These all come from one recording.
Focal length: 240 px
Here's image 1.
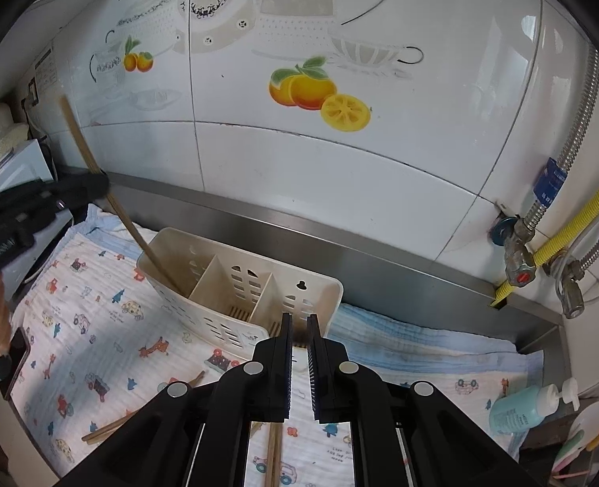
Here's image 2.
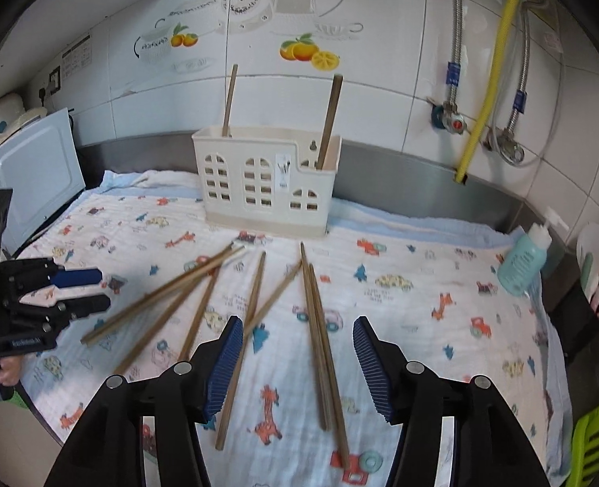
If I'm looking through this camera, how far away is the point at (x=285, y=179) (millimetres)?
298

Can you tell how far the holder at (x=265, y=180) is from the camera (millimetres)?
303

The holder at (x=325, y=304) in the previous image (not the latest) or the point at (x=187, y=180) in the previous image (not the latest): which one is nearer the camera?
holder at (x=325, y=304) in the previous image (not the latest)

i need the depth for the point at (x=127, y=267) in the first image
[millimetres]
356

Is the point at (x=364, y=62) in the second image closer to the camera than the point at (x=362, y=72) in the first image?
No

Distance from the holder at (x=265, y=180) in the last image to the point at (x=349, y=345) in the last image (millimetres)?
218

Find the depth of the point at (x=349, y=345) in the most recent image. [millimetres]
227

